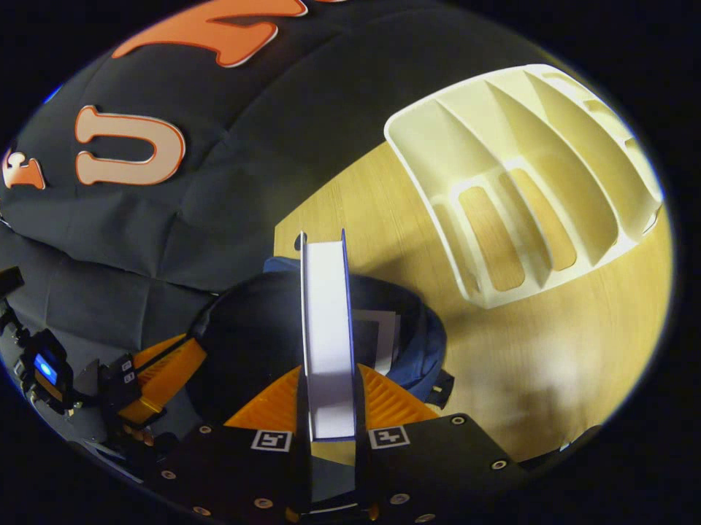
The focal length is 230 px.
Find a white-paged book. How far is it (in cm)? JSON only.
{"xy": [323, 256], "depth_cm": 15.6}
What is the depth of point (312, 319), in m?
0.14
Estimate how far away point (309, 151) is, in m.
0.46
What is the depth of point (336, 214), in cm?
54.3
